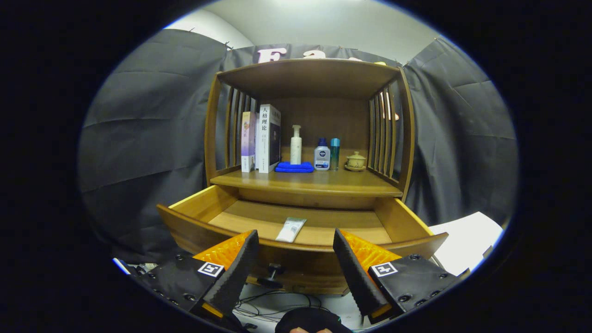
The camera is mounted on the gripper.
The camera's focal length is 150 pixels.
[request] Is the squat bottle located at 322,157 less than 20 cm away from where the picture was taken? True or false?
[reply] false
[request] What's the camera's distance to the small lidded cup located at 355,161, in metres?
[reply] 0.549
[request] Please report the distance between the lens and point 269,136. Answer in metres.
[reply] 0.490
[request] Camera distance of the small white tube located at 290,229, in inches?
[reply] 13.6
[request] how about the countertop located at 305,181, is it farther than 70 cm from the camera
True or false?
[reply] false
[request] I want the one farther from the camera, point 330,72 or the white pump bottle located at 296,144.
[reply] white pump bottle located at 296,144
